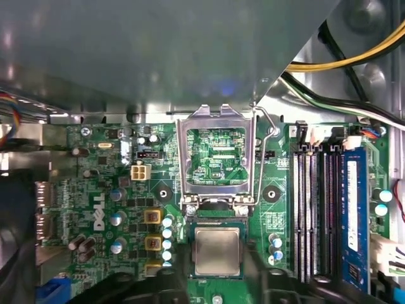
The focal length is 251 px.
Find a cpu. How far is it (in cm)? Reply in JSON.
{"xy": [217, 252], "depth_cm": 16.8}
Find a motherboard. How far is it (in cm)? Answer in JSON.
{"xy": [102, 190], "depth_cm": 17.8}
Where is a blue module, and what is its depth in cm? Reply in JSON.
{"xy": [353, 203], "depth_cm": 15.0}
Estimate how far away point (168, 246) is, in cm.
16.7
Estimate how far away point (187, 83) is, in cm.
11.2
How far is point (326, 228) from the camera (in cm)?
16.5
